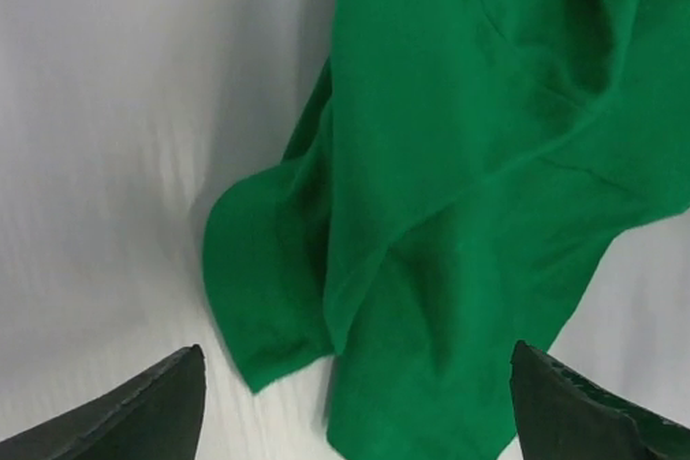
1. so is the fabric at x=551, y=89 left of the tool tip or what
True or false?
false
2. Along the approach direction, how far is the fabric past the fingertips? A rough figure will do.
0.08 m
